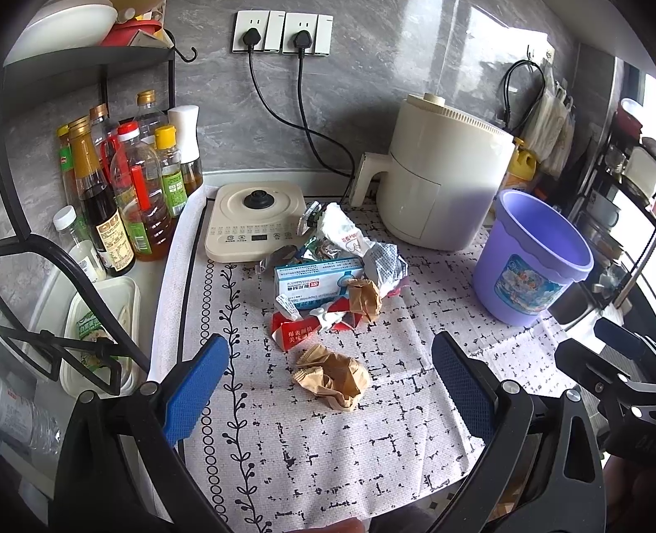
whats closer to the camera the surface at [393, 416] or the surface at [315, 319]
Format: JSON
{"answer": "surface at [393, 416]"}
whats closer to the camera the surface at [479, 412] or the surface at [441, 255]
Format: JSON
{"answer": "surface at [479, 412]"}
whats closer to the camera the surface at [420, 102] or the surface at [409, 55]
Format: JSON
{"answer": "surface at [420, 102]"}
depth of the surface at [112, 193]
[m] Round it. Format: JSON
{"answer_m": 0.26}
